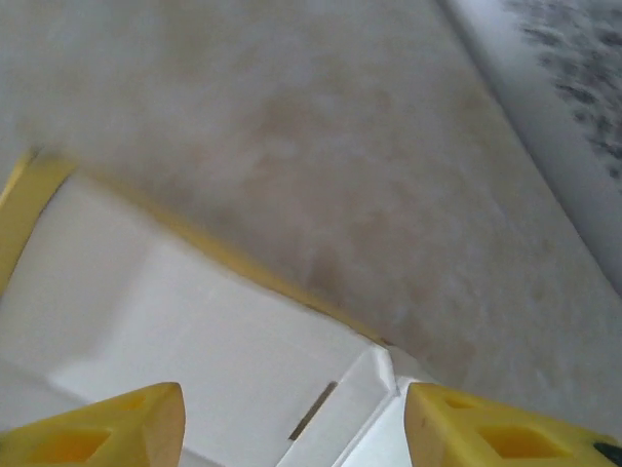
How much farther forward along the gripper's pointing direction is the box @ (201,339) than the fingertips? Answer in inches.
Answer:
6.0 inches.
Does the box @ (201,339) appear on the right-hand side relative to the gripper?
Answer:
Nope.
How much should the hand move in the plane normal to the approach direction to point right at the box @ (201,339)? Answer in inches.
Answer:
2.5 inches left, 4.0 inches down.
